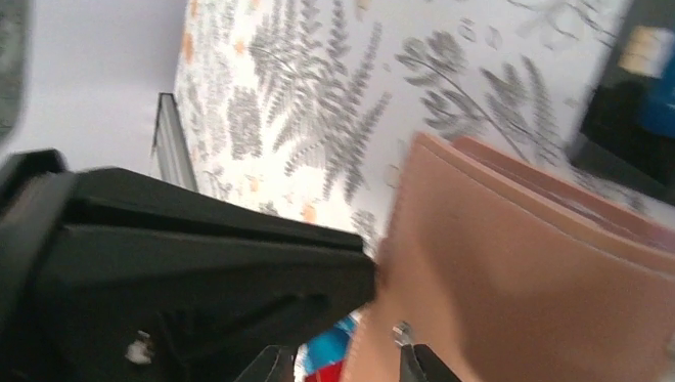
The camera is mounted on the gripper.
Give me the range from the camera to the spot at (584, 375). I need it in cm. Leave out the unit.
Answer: 7.8
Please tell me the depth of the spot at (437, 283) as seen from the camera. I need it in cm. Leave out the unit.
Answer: 10.2
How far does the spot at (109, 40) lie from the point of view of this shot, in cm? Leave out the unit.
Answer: 48.7
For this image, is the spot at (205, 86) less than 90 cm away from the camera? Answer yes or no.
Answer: Yes
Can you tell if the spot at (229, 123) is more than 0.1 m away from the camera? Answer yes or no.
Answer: Yes
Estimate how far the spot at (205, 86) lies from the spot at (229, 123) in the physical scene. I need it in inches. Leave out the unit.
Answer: 3.1
